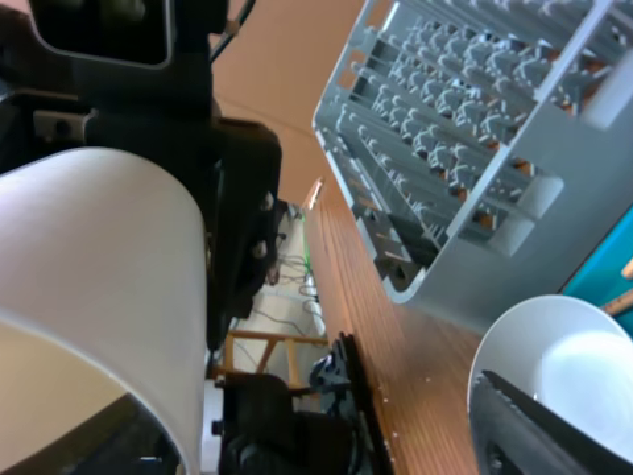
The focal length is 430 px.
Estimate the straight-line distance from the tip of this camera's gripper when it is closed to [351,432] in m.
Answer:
0.38

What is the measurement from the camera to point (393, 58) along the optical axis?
65.0cm

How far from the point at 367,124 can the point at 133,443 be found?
0.53 metres

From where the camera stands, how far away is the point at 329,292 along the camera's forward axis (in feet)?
2.22

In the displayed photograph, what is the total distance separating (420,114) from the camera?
19.85 inches

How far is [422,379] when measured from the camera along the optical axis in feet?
1.34

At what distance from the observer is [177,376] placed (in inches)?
3.05

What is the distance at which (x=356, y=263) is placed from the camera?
24.41 inches

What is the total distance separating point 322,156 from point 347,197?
408mm

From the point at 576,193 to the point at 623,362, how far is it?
0.10 metres

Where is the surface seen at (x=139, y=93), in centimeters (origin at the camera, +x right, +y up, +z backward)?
(-6.3, 5.1, -15.3)

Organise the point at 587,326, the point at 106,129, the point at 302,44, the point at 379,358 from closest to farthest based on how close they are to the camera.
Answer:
the point at 106,129 < the point at 587,326 < the point at 379,358 < the point at 302,44

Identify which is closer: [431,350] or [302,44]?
[431,350]

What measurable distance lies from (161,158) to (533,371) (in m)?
0.27

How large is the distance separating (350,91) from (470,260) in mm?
475

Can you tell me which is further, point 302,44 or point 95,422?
point 302,44

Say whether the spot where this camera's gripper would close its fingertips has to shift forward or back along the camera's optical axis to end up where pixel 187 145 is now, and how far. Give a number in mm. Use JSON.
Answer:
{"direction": "forward", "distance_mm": 64}

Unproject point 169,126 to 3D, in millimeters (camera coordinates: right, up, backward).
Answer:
(-54, 41, -157)

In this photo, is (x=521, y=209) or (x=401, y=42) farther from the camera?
(x=401, y=42)

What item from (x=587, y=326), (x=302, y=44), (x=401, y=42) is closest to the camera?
(x=587, y=326)

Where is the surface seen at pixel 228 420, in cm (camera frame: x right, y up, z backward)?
(-7.6, -15.9, -37.5)

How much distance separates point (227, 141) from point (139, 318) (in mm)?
94

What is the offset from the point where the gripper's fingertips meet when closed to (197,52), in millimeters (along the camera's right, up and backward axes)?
(-43, 99, -53)

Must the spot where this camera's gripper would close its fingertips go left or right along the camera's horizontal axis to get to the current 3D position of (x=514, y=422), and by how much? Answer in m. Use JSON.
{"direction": "right", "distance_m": 0.032}

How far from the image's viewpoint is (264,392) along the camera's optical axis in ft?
1.31

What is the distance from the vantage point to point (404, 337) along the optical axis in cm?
45.7

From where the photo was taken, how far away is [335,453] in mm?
411
